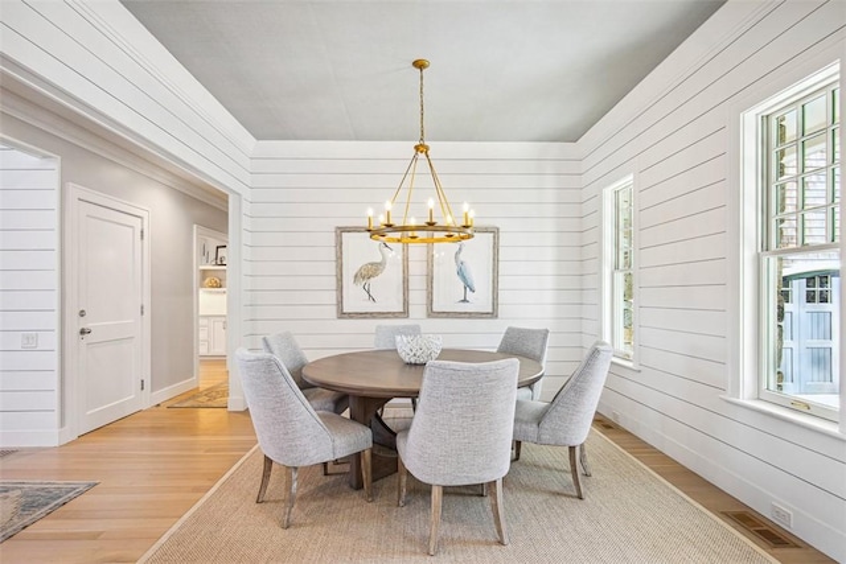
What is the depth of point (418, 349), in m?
2.91
